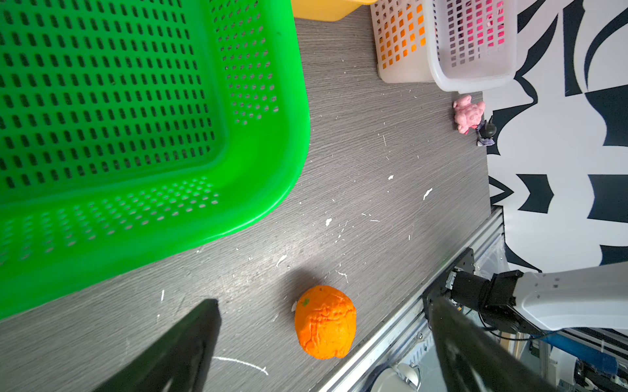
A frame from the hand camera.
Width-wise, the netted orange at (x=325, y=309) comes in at 2.6 inches.
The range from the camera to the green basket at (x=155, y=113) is 7.1 inches.
